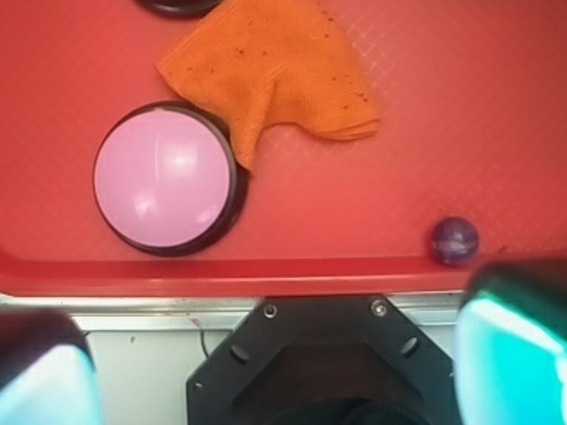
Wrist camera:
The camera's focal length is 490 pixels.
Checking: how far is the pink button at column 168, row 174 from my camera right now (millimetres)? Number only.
246
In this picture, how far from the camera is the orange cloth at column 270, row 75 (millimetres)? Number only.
242
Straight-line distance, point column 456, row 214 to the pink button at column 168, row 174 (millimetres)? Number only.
164
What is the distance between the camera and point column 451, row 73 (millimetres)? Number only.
282
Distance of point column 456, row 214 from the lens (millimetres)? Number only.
285
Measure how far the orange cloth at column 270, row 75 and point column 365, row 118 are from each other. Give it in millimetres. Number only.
58
